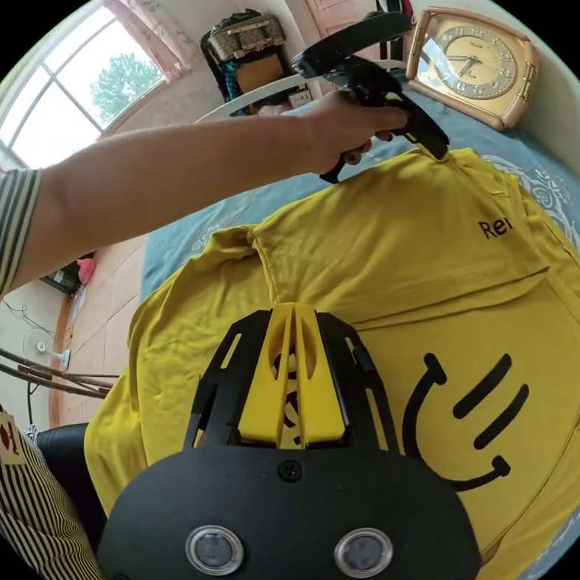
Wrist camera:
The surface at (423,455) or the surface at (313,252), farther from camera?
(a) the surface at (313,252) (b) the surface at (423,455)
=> a
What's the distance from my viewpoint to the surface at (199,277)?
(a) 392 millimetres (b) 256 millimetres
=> b
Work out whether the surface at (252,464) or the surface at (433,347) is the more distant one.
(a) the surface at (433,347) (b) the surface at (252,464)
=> a
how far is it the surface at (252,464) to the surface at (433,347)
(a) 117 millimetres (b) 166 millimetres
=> b
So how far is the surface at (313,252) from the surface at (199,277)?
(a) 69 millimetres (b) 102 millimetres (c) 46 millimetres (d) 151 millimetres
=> d
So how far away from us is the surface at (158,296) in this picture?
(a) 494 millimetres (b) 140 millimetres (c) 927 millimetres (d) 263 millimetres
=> d
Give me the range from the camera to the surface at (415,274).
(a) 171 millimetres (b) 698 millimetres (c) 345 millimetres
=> a
